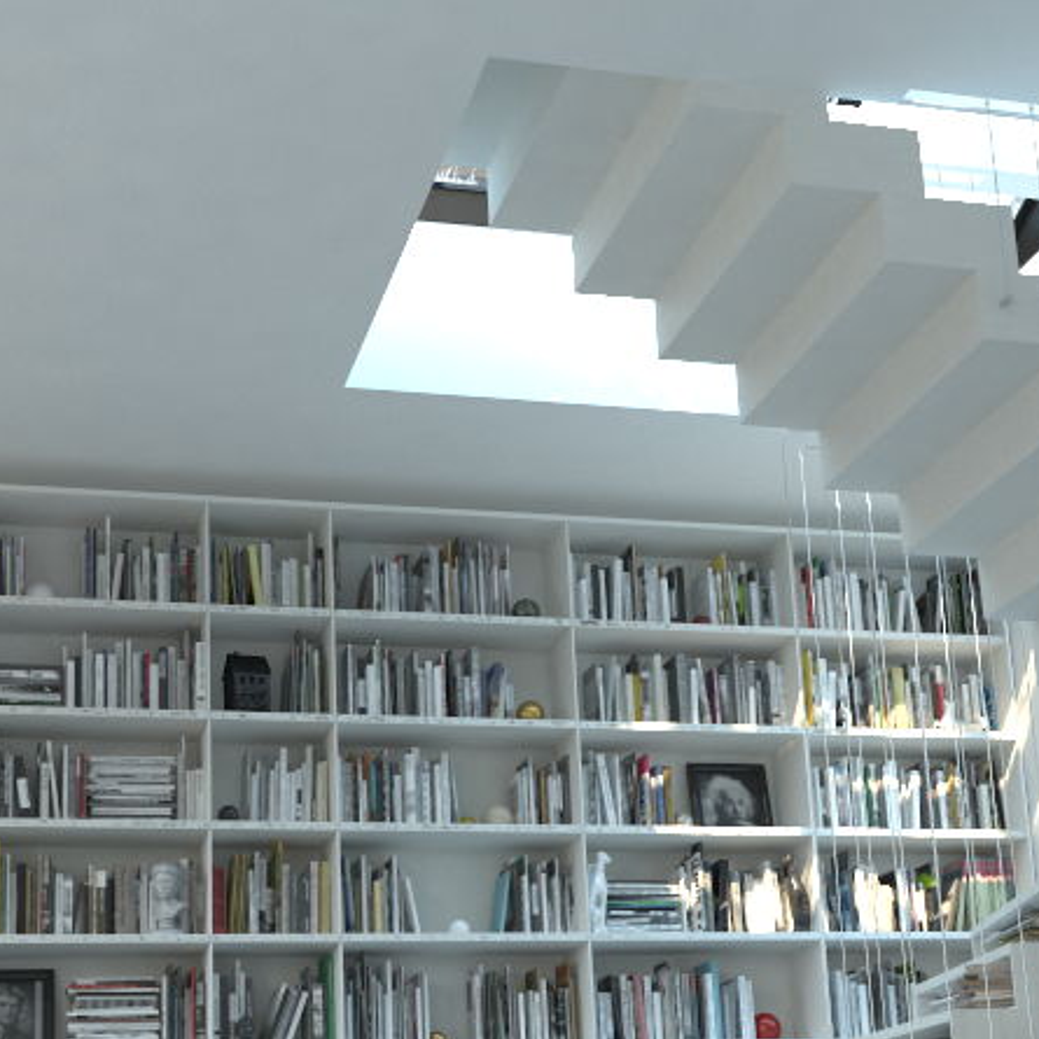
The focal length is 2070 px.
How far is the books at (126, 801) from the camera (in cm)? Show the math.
Opposite edges: (86, 803), (175, 802)
Actual span ≈ 29.2 cm
Span in the image = √((175 - 86)² + (803 - 802)²) = 89 px
Depth = focal length · actual span / span in the image = 2070 · 29.2 / 89 = 679.1 cm
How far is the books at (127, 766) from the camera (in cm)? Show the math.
Opposite edges: (88, 767), (176, 767)
Actual span ≈ 29.2 cm
Span in the image = 176 - 88 = 88 px
Depth = focal length · actual span / span in the image = 2070 · 29.2 / 88 = 686.9 cm
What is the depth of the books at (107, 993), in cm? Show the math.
Opposite edges: (67, 993), (159, 993)
Actual span ≈ 29.4 cm
Span in the image = 159 - 67 = 92 px
Depth = focal length · actual span / span in the image = 2070 · 29.4 / 92 = 661.5 cm
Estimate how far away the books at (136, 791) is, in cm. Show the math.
Opposite edges: (86, 791), (175, 788)
Actual span ≈ 29.5 cm
Span in the image = √((175 - 86)² + (791 - 788)²) = 89 px
Depth = focal length · actual span / span in the image = 2070 · 29.5 / 89 = 686.1 cm
